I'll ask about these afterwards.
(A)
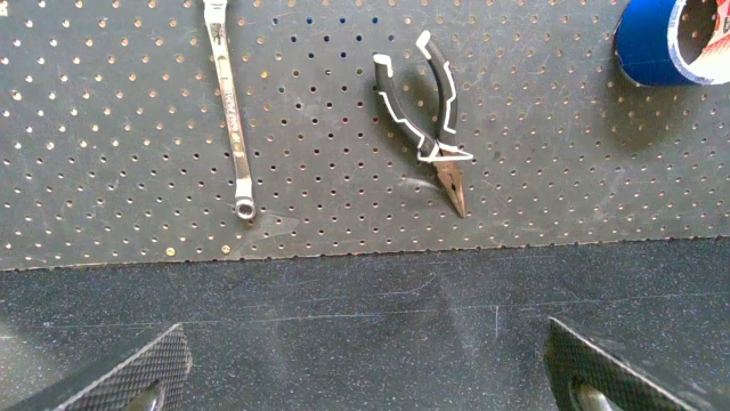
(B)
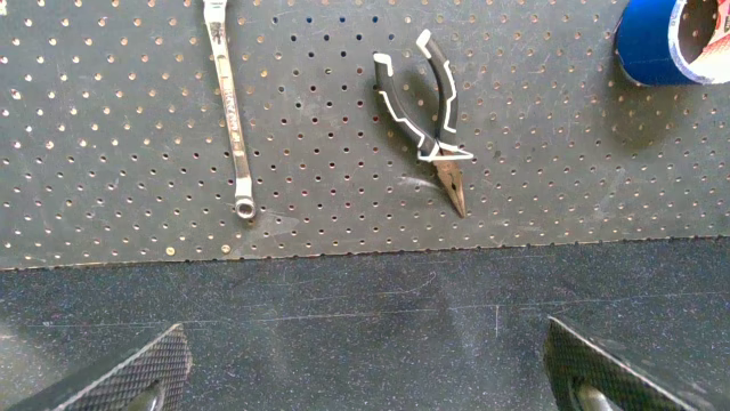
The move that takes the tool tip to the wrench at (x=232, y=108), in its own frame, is 12 cm to the left, 1 cm up and 22 cm forward.
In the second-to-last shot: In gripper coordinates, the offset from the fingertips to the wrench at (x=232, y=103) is 12 cm to the left, 2 cm up and 22 cm forward.
